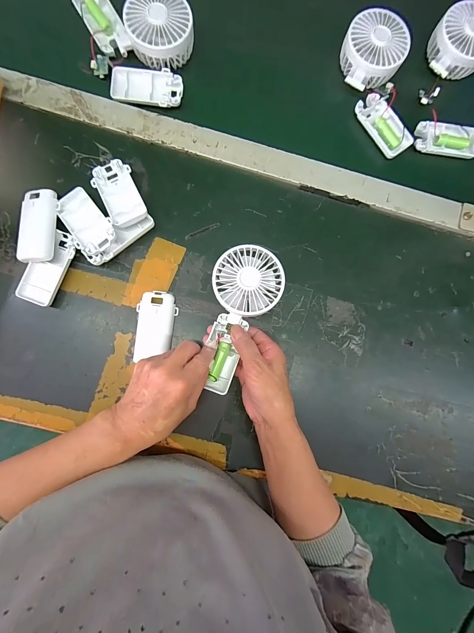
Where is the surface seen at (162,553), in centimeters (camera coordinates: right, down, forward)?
(-5.9, 18.6, 21.5)

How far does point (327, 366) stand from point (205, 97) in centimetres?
45.6

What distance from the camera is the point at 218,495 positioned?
0.913 feet

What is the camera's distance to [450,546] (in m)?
0.40

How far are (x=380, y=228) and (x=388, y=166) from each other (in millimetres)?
107

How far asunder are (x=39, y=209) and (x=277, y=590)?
18.32 inches

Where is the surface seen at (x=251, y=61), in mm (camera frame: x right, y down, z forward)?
(23, -394, 421)

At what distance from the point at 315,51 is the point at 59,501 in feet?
2.10

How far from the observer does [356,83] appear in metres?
0.39

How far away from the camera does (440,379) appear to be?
0.38 m

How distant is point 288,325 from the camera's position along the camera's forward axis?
1.232ft

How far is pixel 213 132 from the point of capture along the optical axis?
1.249ft

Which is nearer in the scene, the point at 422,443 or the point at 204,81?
the point at 422,443

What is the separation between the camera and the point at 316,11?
0.40 meters

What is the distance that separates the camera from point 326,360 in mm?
376

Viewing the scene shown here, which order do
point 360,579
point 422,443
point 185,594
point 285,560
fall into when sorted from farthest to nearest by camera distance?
point 422,443 > point 360,579 > point 285,560 > point 185,594

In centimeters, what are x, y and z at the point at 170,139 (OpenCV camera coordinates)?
(-9.2, -24.6, 37.9)

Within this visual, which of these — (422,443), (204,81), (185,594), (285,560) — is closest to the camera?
(185,594)

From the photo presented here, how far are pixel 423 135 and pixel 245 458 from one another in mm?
527

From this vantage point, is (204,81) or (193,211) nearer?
(193,211)

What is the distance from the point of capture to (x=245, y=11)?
0.40 metres

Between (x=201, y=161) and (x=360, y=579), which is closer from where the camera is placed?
(x=360, y=579)

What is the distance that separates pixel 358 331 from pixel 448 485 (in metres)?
0.24
